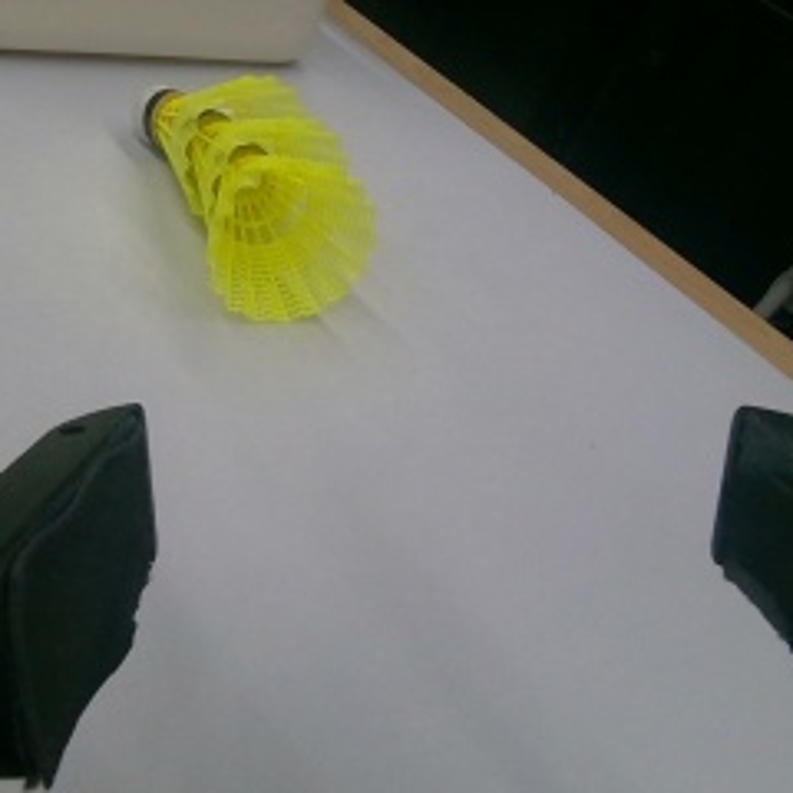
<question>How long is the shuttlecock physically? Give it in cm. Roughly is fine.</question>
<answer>It's about 9 cm long.</answer>
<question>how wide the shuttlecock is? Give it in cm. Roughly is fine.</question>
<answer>Approximately 6 cm.</answer>
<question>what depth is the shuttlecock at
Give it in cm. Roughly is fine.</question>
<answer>Roughly 27 cm from the viewpoint.</answer>
